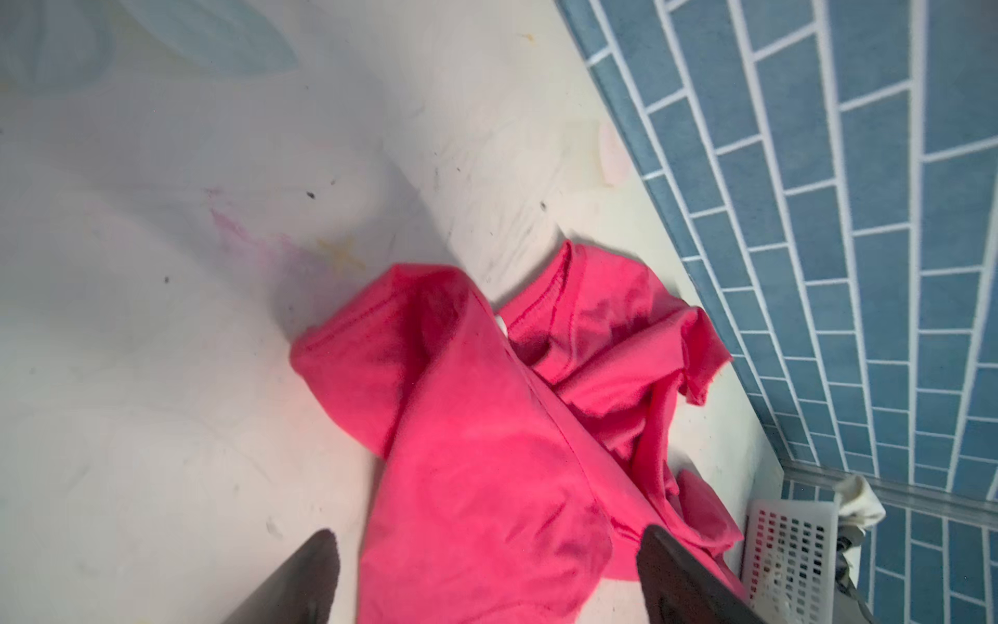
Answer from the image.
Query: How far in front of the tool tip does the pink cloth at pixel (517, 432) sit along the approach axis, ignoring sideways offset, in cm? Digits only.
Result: 9.5
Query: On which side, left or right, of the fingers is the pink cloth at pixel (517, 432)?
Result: right
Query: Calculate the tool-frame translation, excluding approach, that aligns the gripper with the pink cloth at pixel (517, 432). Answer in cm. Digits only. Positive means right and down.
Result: [2.0, 4.6]
